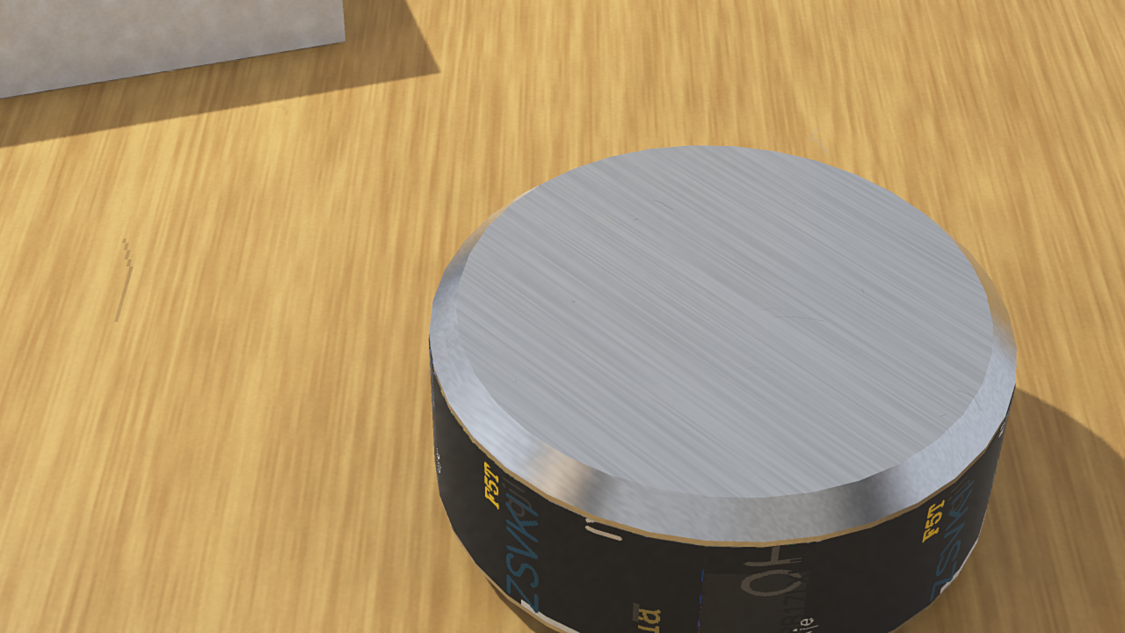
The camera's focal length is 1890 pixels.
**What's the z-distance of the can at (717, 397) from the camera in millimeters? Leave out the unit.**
257

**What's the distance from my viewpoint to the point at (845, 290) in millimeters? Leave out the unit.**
274

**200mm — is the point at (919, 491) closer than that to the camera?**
no

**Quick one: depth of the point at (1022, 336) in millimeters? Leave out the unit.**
320

